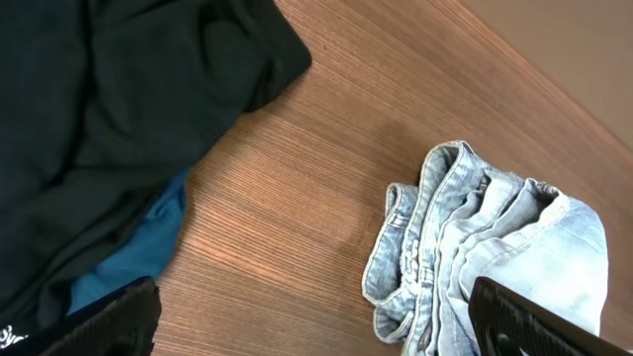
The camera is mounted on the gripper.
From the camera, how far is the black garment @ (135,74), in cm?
Estimated at 18.7 centimeters.
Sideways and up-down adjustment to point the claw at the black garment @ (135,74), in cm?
The move is 10.7 centimeters left and 4.5 centimeters up.
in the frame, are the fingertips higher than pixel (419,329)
Yes.
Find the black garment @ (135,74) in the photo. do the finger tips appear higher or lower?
The finger tips are lower in the photo.
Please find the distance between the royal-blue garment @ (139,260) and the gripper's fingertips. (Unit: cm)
The gap is 17.3 centimeters.
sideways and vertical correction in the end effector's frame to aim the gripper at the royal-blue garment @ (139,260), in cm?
In gripper coordinates, pointing the fingers straight at the royal-blue garment @ (139,260) calls for a shift of 12.1 centimeters left and 7.4 centimeters down.
